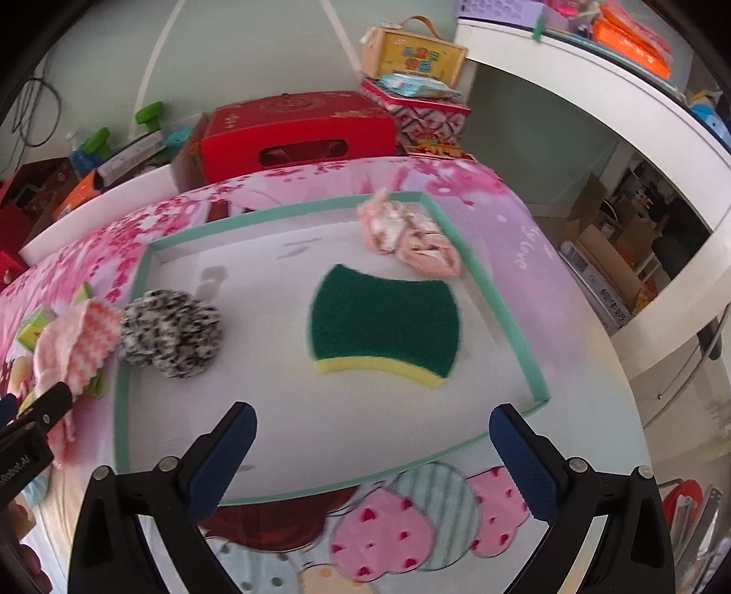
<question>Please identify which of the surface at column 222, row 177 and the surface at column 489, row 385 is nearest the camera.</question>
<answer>The surface at column 489, row 385.</answer>
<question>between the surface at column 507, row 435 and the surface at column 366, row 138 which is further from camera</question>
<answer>The surface at column 366, row 138 is the farther one.</answer>
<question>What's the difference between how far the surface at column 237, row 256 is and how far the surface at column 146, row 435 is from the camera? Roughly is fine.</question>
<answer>Close to 0.09 m.</answer>
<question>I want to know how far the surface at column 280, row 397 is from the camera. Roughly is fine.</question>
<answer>Roughly 0.18 m from the viewpoint.</answer>
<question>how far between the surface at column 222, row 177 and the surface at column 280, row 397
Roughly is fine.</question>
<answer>My estimate is 0.38 m.</answer>
